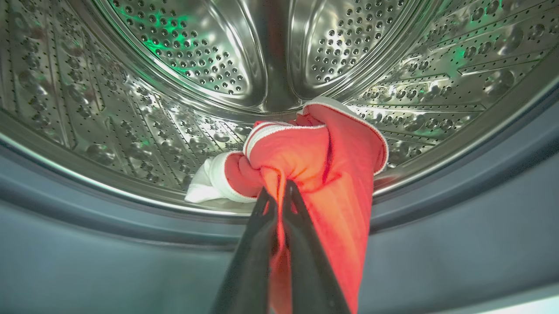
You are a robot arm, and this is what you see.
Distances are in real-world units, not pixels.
Distance (point column 88, row 278, point column 78, row 249): 0.02 m
depth at point column 88, row 278: 0.12 m
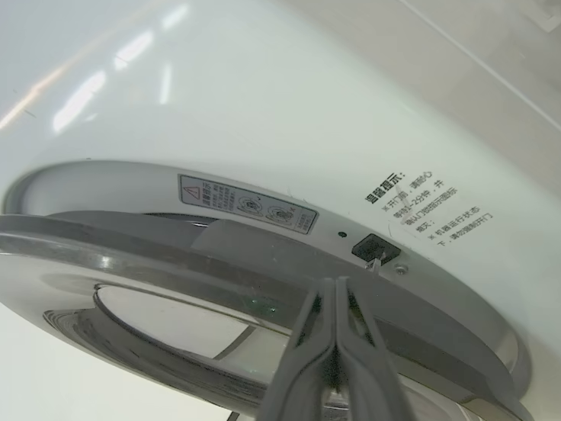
Distance (point column 36, row 4, point column 427, row 213): 0.15 m
depth at point column 228, row 110: 0.13 m
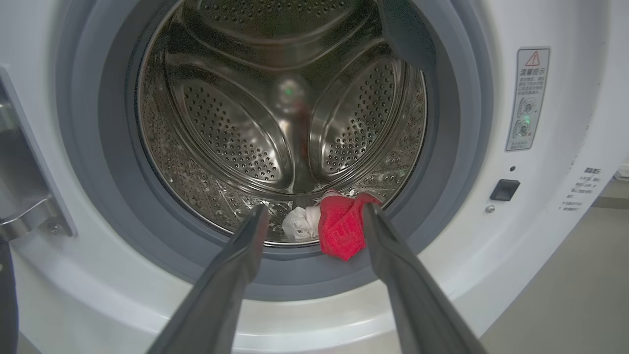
Distance (point column 508, row 166, point column 544, row 130): 0.04 m
depth at point column 321, row 225: 0.30 m
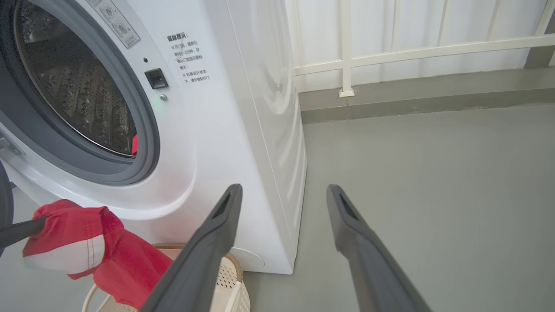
Distance (the white railing located at column 392, row 55, point column 451, row 251): 0.79 m
depth at the white railing located at column 392, row 55: 0.89 m
